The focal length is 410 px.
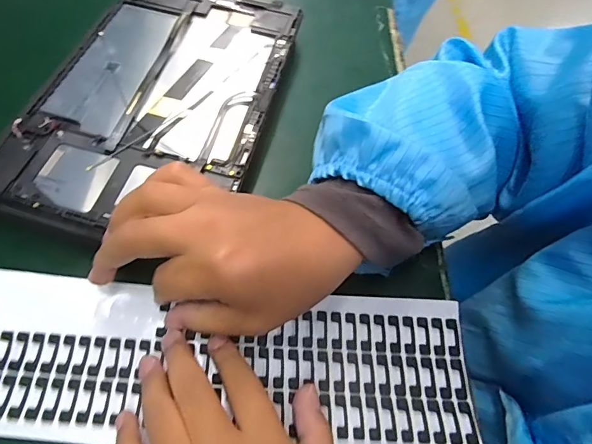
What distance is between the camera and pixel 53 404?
200 mm

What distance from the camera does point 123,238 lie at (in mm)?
189

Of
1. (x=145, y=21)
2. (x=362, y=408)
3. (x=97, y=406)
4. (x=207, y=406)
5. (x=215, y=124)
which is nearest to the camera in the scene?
(x=207, y=406)

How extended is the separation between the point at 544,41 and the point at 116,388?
31.4 cm

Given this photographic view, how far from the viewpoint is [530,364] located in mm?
215

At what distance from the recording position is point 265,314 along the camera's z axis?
0.198 metres

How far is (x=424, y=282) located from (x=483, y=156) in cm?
8.2

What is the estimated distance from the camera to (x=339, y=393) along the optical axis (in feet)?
0.747

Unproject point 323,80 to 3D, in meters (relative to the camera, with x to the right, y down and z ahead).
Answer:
(0.022, -0.119, 0.345)

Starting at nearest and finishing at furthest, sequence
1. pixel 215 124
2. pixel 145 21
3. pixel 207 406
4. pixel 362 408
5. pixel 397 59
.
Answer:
pixel 207 406 → pixel 362 408 → pixel 215 124 → pixel 145 21 → pixel 397 59

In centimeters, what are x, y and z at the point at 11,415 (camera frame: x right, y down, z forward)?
(-13.7, 9.3, 19.3)

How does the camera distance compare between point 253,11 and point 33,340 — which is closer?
point 33,340

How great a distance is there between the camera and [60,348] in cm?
21.2

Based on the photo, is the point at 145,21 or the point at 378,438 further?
the point at 145,21

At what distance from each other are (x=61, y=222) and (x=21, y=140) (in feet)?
0.216

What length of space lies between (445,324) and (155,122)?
0.708 feet

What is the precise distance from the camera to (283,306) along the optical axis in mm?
200

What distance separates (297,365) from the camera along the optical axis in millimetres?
231

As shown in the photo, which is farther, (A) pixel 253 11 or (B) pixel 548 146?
(A) pixel 253 11

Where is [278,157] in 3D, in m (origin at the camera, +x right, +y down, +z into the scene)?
(-0.014, -0.048, 0.301)

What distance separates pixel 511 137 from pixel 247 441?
0.211m

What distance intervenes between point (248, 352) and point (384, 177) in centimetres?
11.9

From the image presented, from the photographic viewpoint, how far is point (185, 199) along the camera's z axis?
0.650ft
